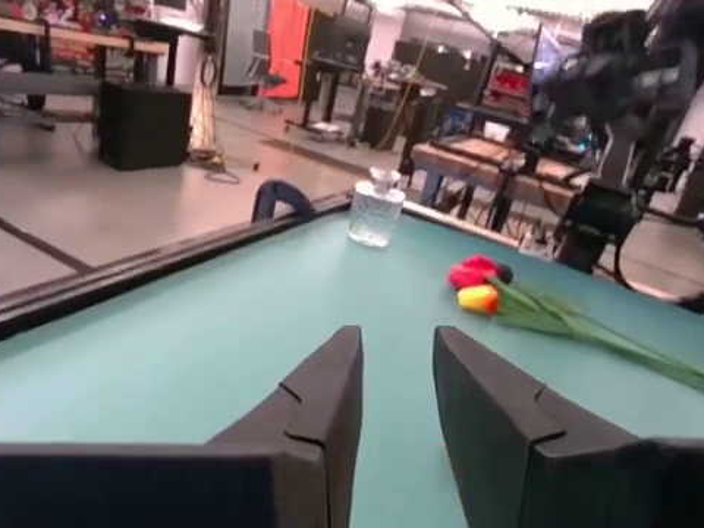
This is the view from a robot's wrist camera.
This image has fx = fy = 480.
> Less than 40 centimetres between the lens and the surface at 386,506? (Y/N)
Y
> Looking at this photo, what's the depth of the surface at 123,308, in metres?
That's 0.400 metres.
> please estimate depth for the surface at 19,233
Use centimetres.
About 224.0 centimetres.
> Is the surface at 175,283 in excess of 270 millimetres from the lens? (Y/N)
Y
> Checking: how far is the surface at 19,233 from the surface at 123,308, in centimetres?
About 230.1 centimetres.
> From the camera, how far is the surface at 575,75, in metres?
That's 0.465 metres.
